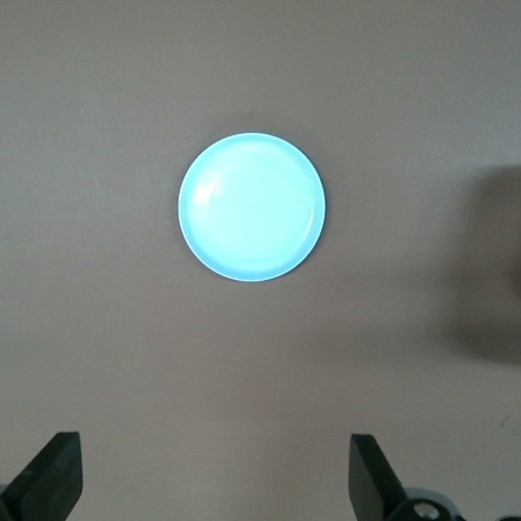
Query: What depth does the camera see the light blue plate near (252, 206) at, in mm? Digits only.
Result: 587
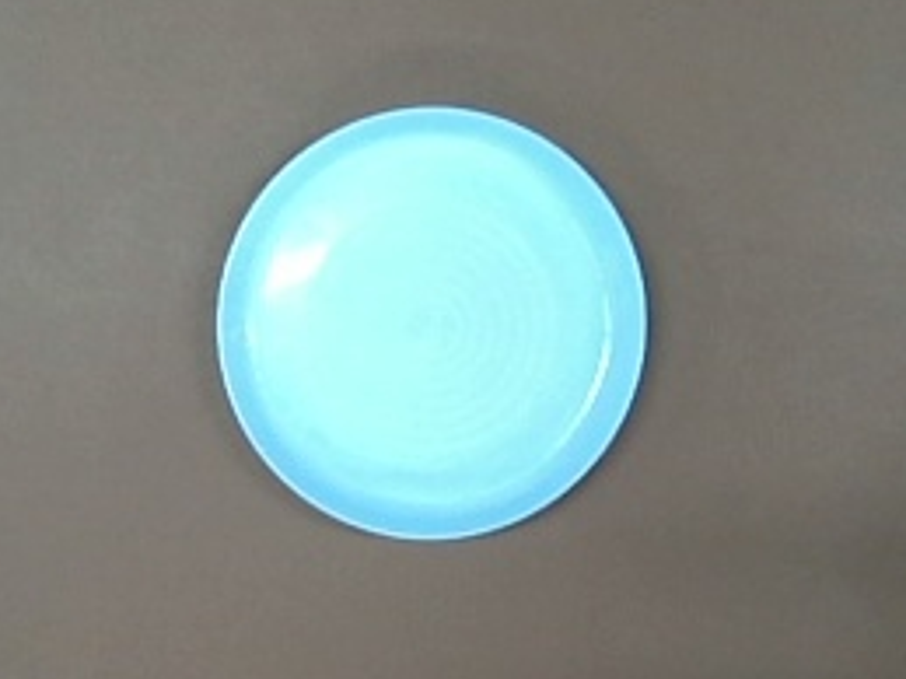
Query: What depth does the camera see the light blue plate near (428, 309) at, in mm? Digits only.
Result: 598
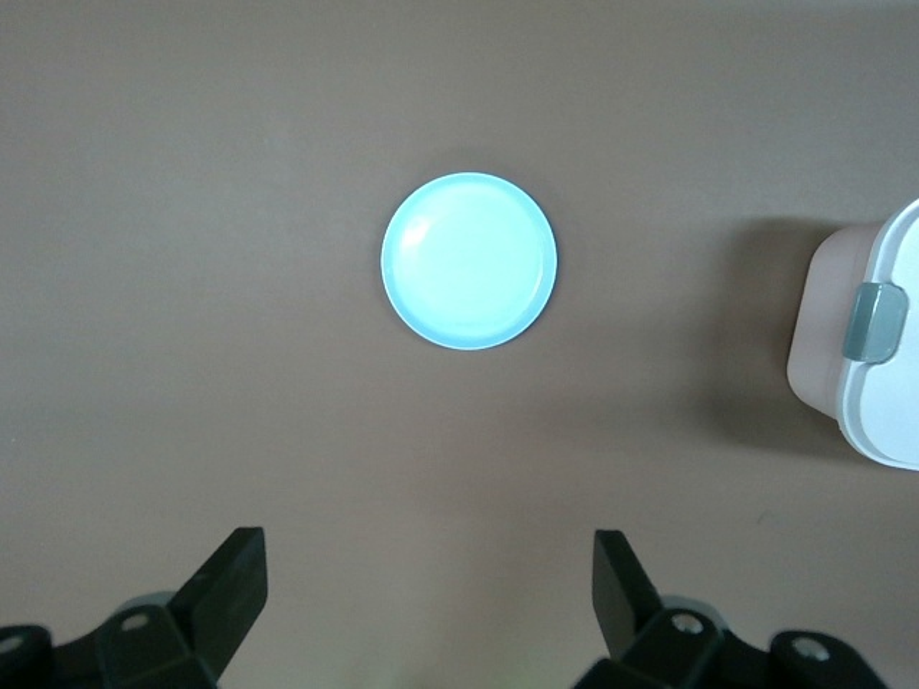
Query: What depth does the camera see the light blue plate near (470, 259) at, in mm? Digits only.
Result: 600
